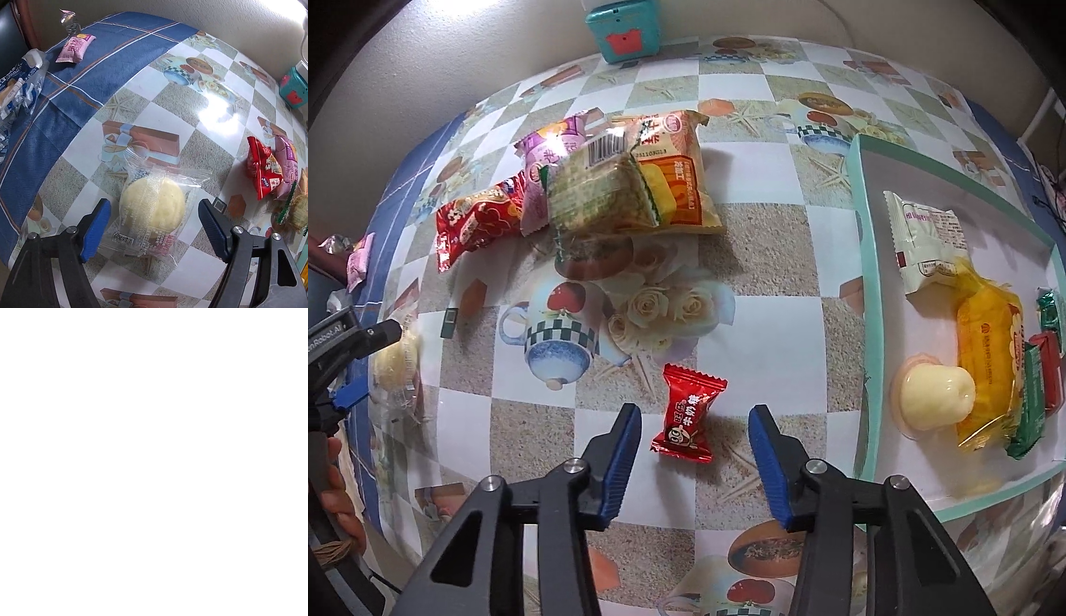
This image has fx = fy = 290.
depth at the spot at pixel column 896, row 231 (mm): 132
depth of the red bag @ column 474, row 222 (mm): 138
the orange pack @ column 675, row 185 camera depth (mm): 138
